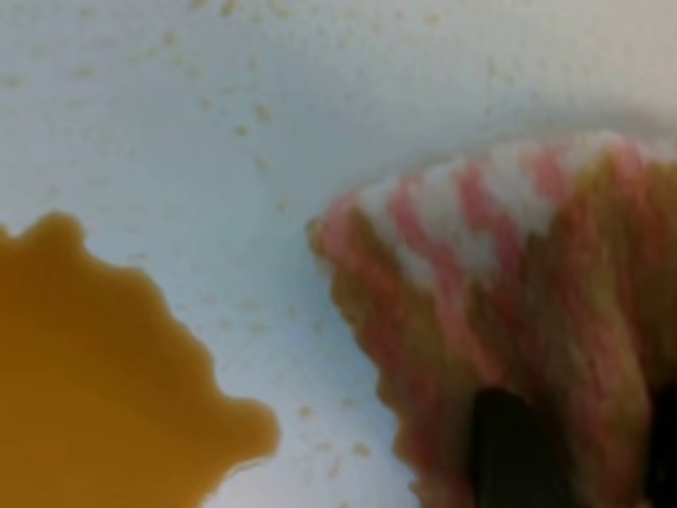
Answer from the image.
Does pixel (509,202) fall at a range of less than 0.29 m from the camera? (yes/no)
yes
Quick one: depth of pixel (512,88) (metres)?
0.136 m
Distance of pixel (560,93) from the lens (metres)?
0.135 m
the depth at pixel (456,365) (metres)?
0.131 m
What depth does the camera see pixel (124,74) at (metres)?
0.141 m
